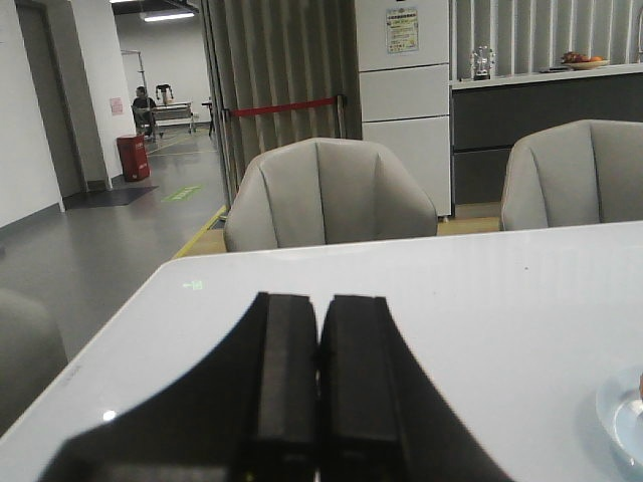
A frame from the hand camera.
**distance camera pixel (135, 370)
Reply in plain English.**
It's roughly 59.0 cm from the lens.

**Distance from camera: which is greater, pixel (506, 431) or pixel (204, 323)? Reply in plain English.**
Pixel (204, 323) is the more distant one.

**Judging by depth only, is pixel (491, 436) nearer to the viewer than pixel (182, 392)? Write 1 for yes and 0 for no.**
0

